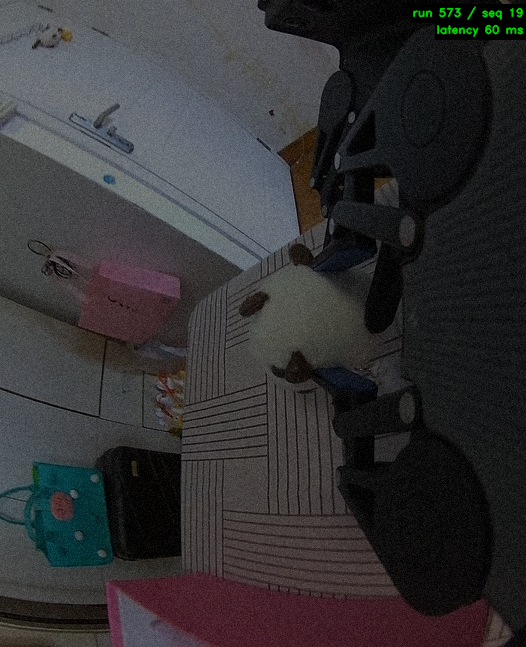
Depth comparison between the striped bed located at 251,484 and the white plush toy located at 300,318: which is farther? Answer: the striped bed
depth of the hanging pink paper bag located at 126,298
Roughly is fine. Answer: around 822 mm
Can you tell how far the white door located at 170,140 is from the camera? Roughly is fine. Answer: around 823 mm
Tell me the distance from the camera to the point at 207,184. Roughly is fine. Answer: around 883 mm
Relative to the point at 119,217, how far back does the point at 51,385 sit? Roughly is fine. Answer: around 183 mm
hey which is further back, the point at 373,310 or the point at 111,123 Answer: the point at 111,123
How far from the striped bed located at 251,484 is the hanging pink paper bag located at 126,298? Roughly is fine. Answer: around 713 mm
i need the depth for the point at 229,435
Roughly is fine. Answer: around 287 mm
